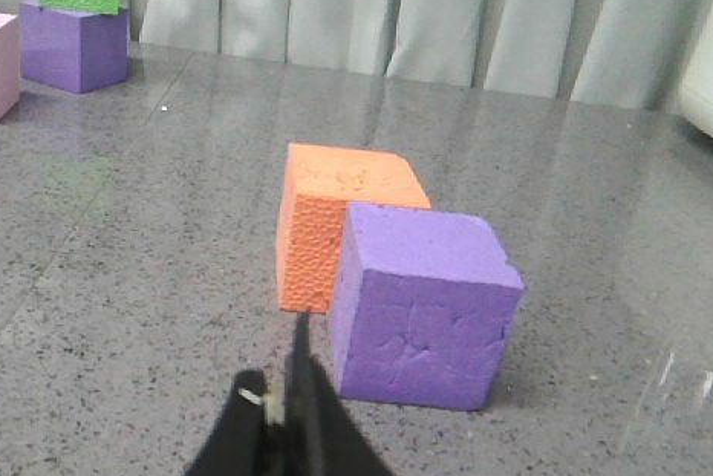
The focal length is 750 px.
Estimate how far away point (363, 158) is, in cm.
37.0
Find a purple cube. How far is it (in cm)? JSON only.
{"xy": [427, 290], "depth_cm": 27.1}
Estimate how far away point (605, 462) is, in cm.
27.9
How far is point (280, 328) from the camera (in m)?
0.331
